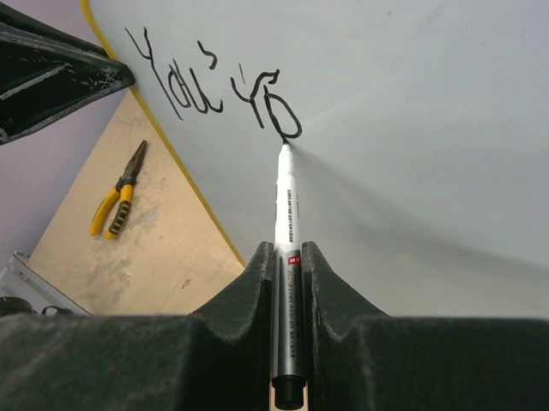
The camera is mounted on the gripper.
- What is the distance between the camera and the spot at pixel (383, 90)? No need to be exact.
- That's 15 cm.
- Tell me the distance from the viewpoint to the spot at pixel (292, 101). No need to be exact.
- 18 cm from the camera.
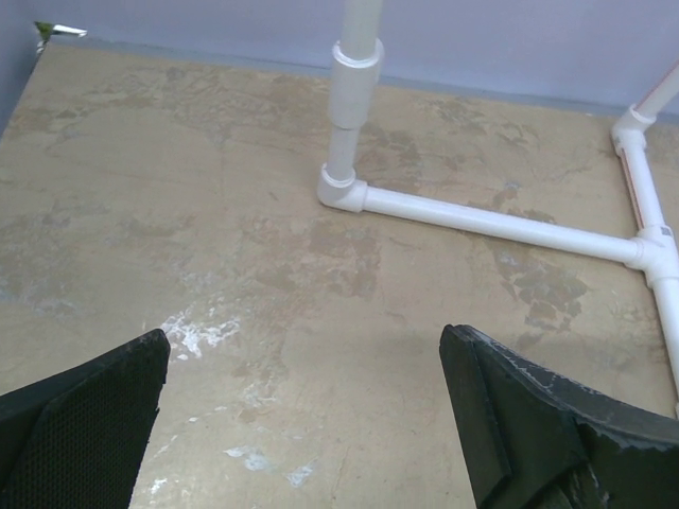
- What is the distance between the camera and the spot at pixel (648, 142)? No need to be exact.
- That's 61 cm.
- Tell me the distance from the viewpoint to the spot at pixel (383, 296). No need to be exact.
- 44 cm from the camera.
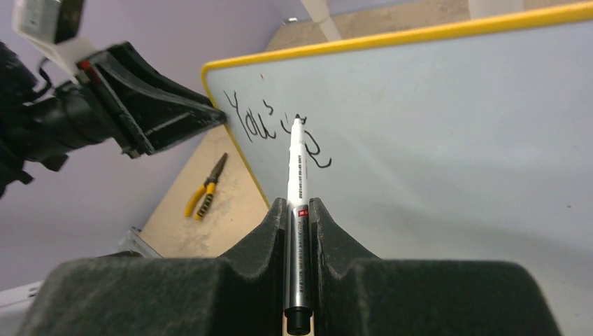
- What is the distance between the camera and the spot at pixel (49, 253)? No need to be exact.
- That's 62 cm.
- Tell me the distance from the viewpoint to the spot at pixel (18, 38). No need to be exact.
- 53 cm from the camera.
